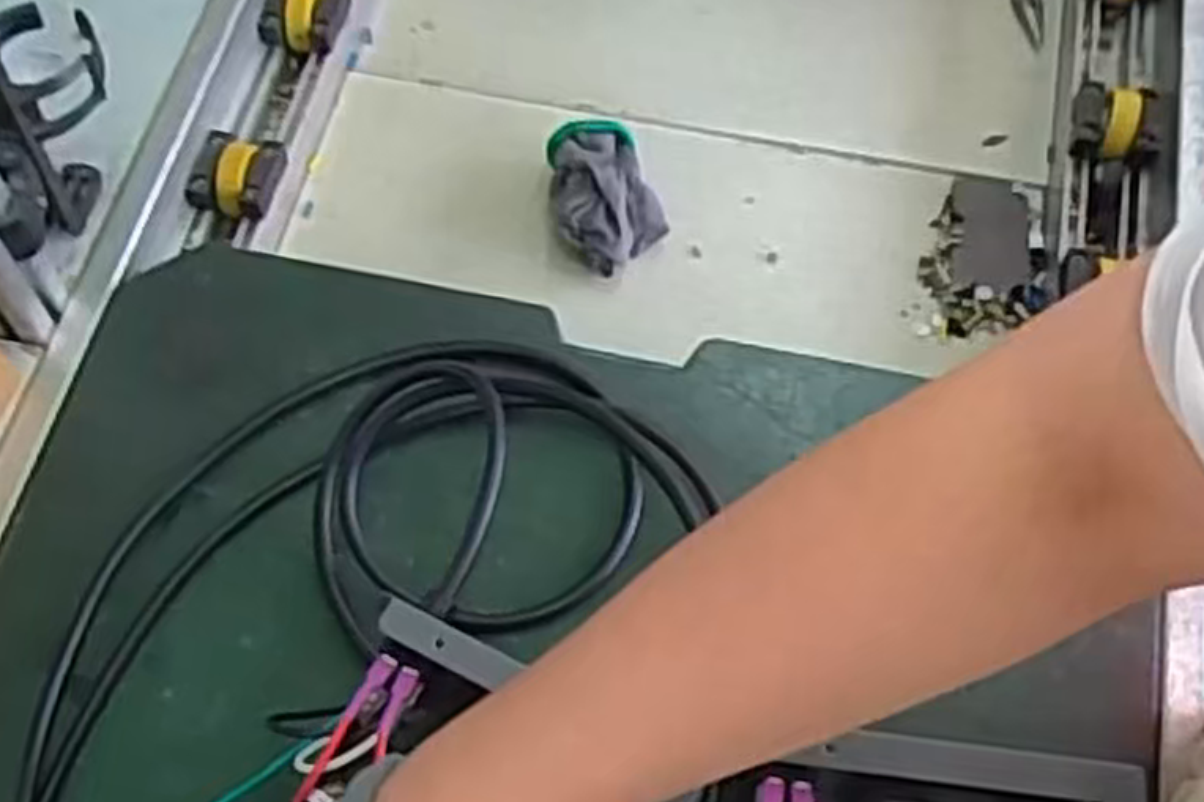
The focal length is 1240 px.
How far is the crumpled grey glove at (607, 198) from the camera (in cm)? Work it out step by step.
Opposite edges: (566, 122), (627, 265)
True size ≈ 10.3 cm
Size in the image = sqrt((627 - 566)^2 + (265 - 122)^2) = 155 px
Distance from the camera = focal length * true size / size in the image = 1240 * 10.3 / 155 = 82.4 cm
